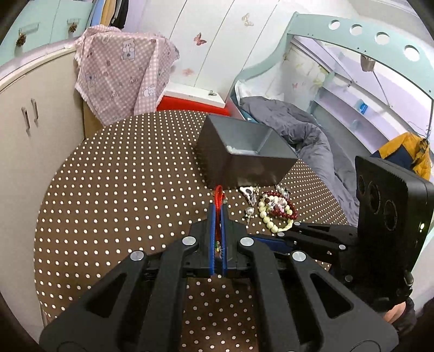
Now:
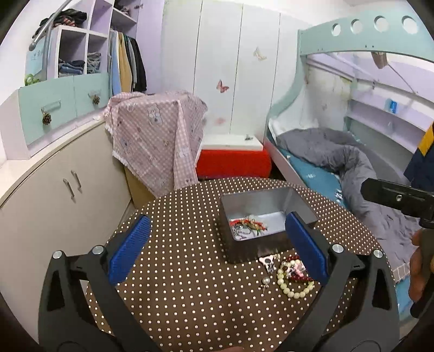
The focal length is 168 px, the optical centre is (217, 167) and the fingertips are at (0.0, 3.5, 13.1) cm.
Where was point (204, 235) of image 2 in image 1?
[180, 157]
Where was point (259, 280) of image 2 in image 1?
[242, 211]
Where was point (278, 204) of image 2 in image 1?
[254, 142]
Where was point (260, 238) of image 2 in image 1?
[251, 158]
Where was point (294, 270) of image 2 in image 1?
[275, 204]
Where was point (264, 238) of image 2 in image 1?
[252, 162]
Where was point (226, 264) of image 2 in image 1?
[205, 188]
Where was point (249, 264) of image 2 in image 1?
[229, 192]
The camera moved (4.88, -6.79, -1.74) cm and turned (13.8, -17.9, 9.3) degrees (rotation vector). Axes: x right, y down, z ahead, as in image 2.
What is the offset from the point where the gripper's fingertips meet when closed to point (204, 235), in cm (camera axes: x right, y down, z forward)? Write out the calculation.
In image 1: (180, 157)
Lens distortion: too large to triangulate
Depth ≈ 27.0 cm
Right of the camera ≈ -2.2 cm
Down from the camera ≈ 11.7 cm
From the fingertips = (right, down, depth) - fingertips = (-2.2, 11.7, 27.0) - (0.0, 3.5, 13.1) = (-2.2, 8.2, 13.9) cm
Would the fingertips close on that exact spot? no
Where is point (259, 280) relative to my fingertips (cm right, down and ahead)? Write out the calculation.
In image 1: (242, 211)
Lens distortion: too large to triangulate
Depth ≈ 19.5 cm
Right of the camera ≈ 6.0 cm
Down from the camera ≈ 16.3 cm
From the fingertips = (right, down, depth) - fingertips = (6.0, 16.3, 19.5) - (0.0, 3.5, 13.1) = (6.0, 12.8, 6.4) cm
Would the fingertips close on that exact spot? no
